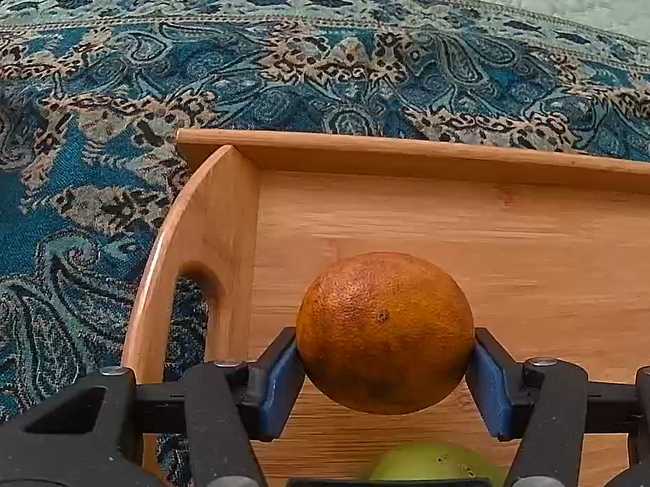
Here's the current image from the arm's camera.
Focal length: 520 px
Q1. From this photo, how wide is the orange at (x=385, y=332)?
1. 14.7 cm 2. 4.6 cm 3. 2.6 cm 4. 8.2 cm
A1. 2.

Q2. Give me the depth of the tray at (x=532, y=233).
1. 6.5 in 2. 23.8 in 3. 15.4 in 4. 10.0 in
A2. 4.

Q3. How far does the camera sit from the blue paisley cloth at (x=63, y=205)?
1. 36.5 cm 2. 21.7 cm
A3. 2.

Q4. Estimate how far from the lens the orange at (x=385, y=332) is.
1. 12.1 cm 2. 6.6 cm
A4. 1.

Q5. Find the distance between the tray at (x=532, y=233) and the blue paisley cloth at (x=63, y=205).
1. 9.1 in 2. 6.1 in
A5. 1.

